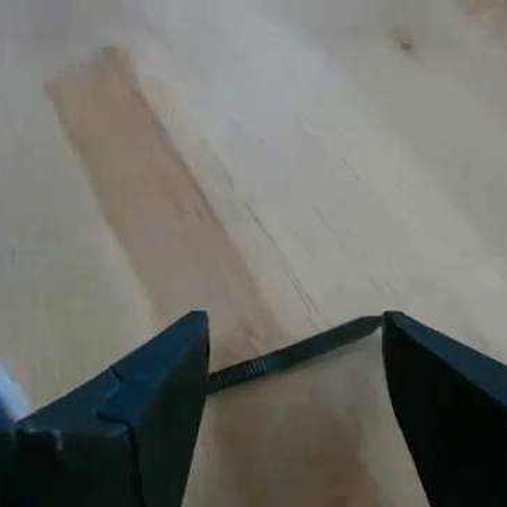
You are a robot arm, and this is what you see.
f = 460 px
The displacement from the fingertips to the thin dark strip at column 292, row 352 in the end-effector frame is 0 centimetres left, 1 centimetre down and 1 centimetre forward.
